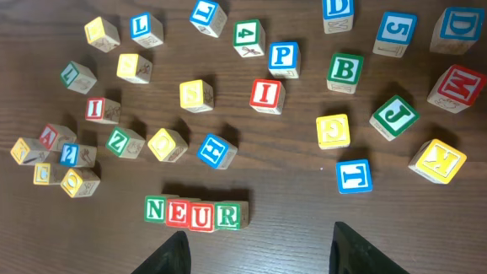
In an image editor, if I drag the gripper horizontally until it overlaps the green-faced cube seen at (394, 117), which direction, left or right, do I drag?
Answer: Right.
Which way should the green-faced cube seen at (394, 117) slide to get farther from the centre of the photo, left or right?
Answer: Right.
